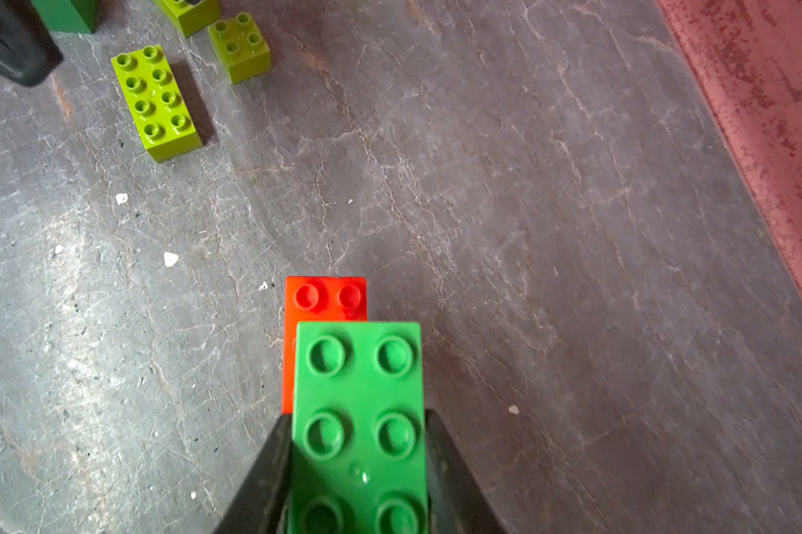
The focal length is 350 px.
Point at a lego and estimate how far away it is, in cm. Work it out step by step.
Position in the image: (142, 69)
Endpoints: (134, 52), (177, 154)
Span in the image = sqrt((177 - 134)^2 + (154 - 52)^2) = 111 px
Actual span ≈ 6.7 cm
Distance = focal length * actual span / span in the image = 350 * 6.7 / 111 = 21.1 cm
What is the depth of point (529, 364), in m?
0.242
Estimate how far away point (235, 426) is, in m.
0.205
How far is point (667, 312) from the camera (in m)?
0.269
